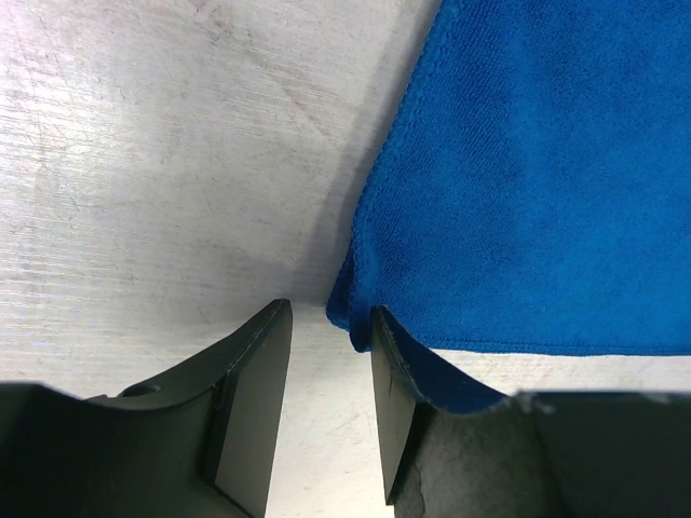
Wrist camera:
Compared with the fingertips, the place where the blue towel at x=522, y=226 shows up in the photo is higher.
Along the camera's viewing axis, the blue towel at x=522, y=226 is 6.4 in out.
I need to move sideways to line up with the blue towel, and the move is 2.9 in right.
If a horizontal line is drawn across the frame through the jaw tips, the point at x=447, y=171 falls above it.
